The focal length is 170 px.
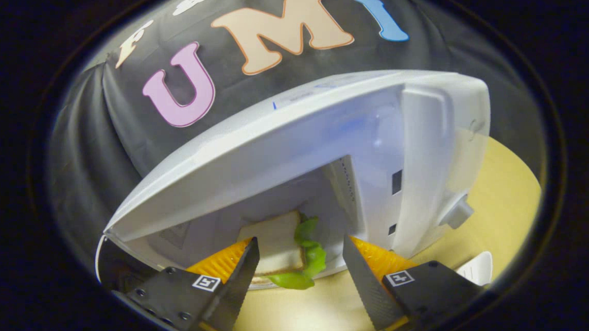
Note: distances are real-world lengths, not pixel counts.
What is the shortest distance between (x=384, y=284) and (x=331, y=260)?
14.7 cm

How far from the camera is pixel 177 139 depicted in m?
0.495

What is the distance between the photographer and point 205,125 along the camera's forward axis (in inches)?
19.17

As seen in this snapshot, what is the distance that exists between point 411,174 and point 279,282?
0.613ft

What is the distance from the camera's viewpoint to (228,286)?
6.2cm

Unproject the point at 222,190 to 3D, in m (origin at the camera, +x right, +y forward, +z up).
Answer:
(-0.039, 0.082, -0.015)

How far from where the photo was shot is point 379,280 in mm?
64

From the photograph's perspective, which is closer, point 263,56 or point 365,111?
point 365,111

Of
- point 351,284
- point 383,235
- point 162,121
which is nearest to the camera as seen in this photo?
point 383,235

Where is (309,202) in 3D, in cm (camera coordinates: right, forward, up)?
(2.7, 28.5, -7.4)

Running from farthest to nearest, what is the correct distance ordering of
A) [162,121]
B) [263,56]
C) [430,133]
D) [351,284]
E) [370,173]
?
[162,121] → [263,56] → [351,284] → [370,173] → [430,133]

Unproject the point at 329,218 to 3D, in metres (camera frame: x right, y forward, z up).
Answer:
(0.055, 0.240, -0.092)

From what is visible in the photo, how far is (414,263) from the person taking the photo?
7.0cm

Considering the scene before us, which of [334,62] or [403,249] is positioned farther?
[334,62]

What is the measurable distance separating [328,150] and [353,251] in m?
0.096

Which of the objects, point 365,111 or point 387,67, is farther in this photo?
point 387,67

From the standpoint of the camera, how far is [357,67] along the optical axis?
0.417 meters

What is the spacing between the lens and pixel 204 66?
0.365 metres

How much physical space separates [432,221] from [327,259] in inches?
5.82

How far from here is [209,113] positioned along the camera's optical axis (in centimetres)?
46.6

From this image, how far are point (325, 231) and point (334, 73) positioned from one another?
0.489m

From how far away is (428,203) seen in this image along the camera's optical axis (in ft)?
0.320

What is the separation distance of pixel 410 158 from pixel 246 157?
0.331ft
